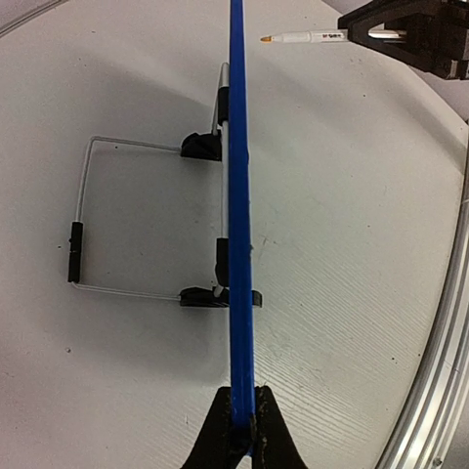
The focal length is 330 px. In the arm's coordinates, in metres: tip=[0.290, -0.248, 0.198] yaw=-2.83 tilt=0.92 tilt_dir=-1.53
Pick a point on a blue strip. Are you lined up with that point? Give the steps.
Blue strip: pixel (241, 321)
Going straight down, the gripper lands at: (173, 378)
Gap right in the image ≈ -0.008 m (measured in the arm's xy plane; from this camera angle, the point appears right of the landing spot)
Gap up in the image ≈ 0.021 m
Image right, in the arm's axes = (cos(yaw), sin(yaw)) = (cos(-2.83), sin(-2.83)) = (-0.952, -0.307)
Image up, in the arm's axes = (-sin(yaw), cos(yaw)) = (0.307, -0.952)
Move = gap right · image right + gap up · image up = -0.008 · (-0.952, -0.307) + 0.021 · (0.307, -0.952) = (0.014, -0.018) m
Target = tip + move = (0.290, -0.248) + (0.014, -0.018) = (0.304, -0.266) m
Length of the move = √(0.014² + (-0.018)²) = 0.023 m
Lined up (within 0.02 m)? 0.023 ≥ 0.02, so no
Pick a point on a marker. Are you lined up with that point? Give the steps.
Marker: pixel (328, 34)
Going straight down, the gripper lands at: (173, 378)
Gap right in the image ≈ 0.062 m
Gap up in the image ≈ 0.219 m
Image right, in the arm's axes = (cos(yaw), sin(yaw)) = (cos(-2.83), sin(-2.83)) = (-0.952, -0.307)
Image up, in the arm's axes = (-sin(yaw), cos(yaw)) = (0.307, -0.952)
Move = gap right · image right + gap up · image up = 0.062 · (-0.952, -0.307) + 0.219 · (0.307, -0.952) = (0.008, -0.228) m
Target = tip + move = (0.290, -0.248) + (0.008, -0.228) = (0.298, -0.476) m
Length of the move = √(0.008² + (-0.228)²) = 0.228 m
Lined up (within 0.02 m)? 0.228 ≥ 0.02, so no
